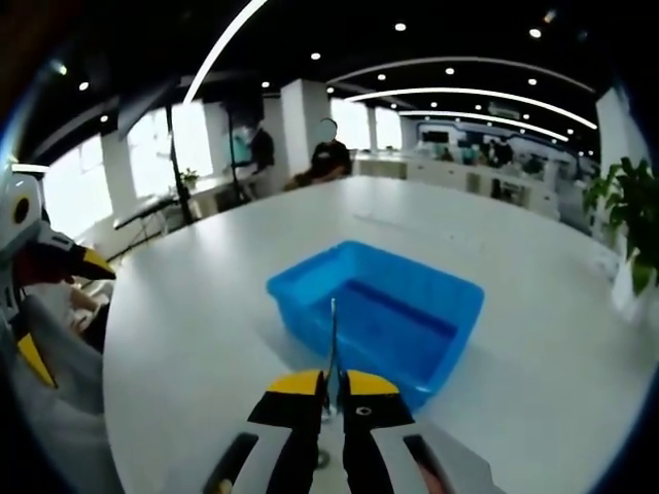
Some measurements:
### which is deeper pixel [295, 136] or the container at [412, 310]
pixel [295, 136]

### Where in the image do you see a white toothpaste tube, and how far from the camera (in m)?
not in this picture

